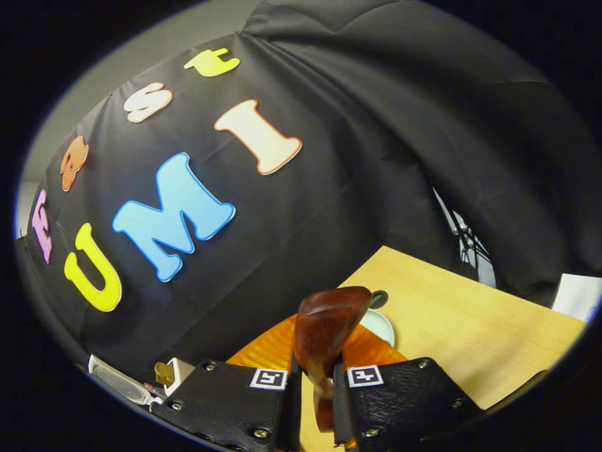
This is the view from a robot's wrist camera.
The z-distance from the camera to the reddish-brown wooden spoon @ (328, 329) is 2.6 in.
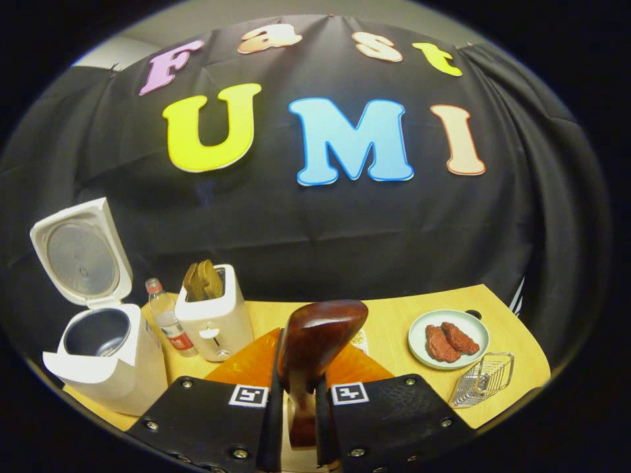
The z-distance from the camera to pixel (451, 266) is 25.2 in.
